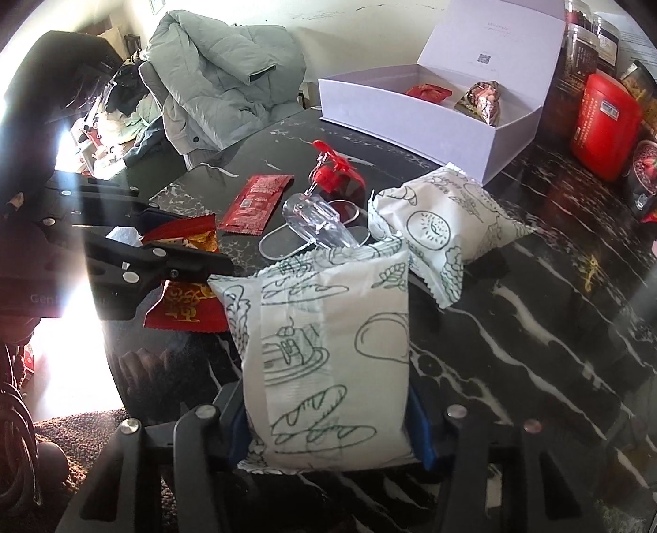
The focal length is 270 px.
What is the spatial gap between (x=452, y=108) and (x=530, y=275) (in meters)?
0.319

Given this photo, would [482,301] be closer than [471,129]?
Yes

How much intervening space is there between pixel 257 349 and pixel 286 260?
1.70 inches

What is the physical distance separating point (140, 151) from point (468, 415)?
1.061 meters

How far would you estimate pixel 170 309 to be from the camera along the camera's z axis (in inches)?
5.27

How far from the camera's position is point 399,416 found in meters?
0.071

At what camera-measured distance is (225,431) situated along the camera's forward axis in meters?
0.066

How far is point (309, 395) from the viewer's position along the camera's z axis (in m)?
0.071

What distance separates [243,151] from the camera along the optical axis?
29.1 cm

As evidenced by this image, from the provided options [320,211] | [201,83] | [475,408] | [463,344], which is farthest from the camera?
[201,83]

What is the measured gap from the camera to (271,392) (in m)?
0.071

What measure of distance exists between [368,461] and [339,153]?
25.9 centimetres

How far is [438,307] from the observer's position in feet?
0.473

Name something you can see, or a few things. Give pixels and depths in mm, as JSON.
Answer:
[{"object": "white bread-print packet", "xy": [324, 335], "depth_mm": 82}]

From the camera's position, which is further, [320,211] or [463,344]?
[320,211]

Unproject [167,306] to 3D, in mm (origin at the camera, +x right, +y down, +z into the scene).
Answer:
(-92, 21, 134)

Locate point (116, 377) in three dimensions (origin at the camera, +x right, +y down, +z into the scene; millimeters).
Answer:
(-150, 74, 135)

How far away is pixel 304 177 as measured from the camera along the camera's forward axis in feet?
0.774
